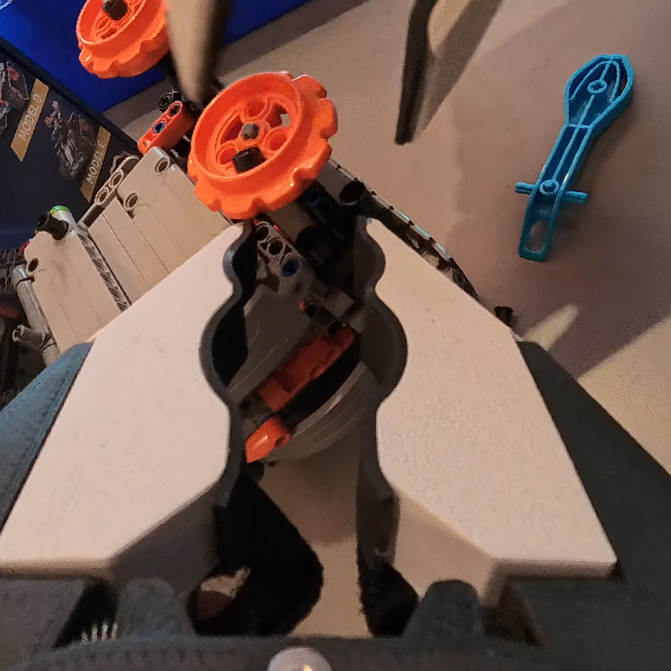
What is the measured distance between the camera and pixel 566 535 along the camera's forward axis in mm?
69

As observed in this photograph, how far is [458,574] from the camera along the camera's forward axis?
0.223 ft

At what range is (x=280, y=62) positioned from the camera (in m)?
0.352

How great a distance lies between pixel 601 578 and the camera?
0.066 m

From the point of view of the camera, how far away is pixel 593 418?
0.084 m

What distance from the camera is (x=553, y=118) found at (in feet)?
0.843

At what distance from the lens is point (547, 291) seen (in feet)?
0.769
